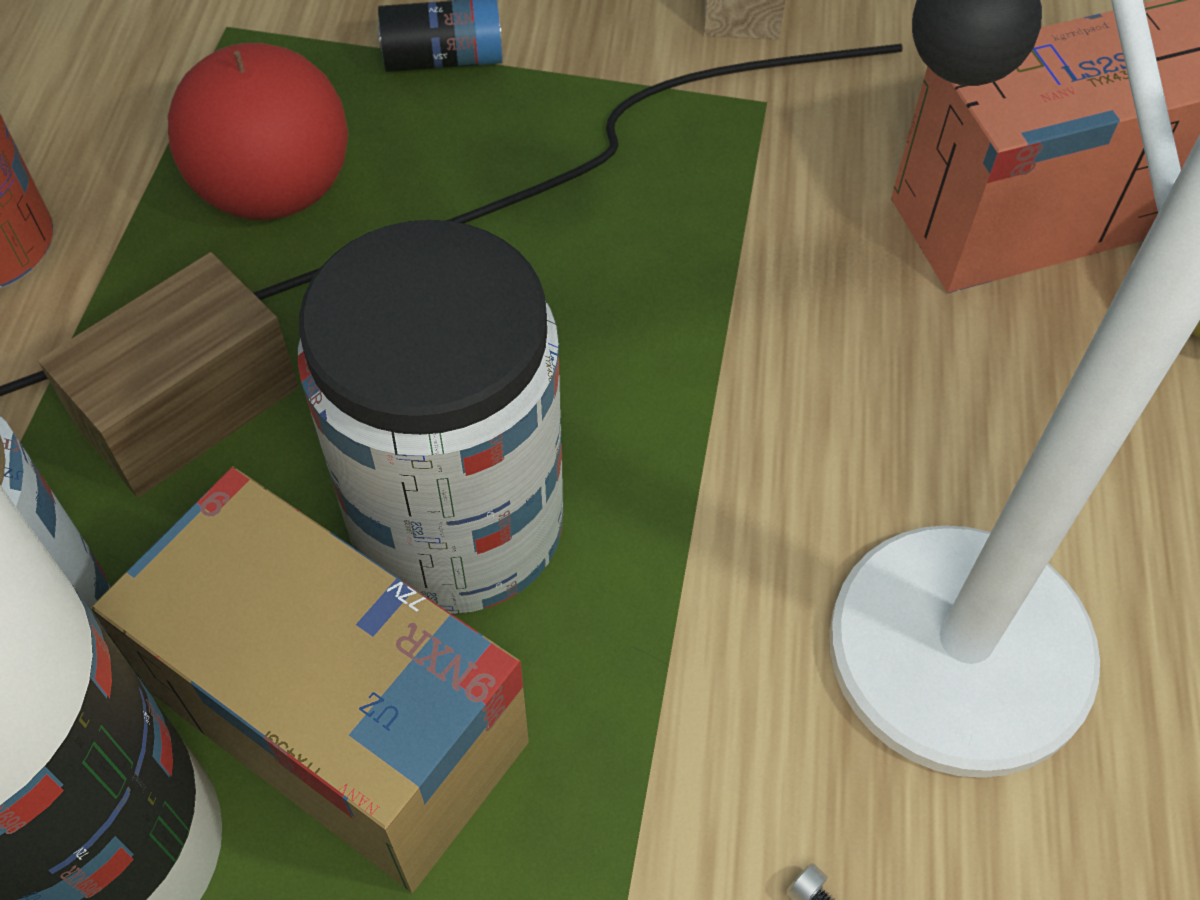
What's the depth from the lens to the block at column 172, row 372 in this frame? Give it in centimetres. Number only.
54.5

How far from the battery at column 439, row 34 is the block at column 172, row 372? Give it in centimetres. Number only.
24.6

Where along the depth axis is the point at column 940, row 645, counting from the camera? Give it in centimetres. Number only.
52.7

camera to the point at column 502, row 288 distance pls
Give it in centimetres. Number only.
45.0

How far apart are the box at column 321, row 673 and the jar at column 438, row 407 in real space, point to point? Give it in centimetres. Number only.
9.9

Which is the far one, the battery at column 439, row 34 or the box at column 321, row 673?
battery

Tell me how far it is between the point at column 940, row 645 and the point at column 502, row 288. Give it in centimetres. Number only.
22.3

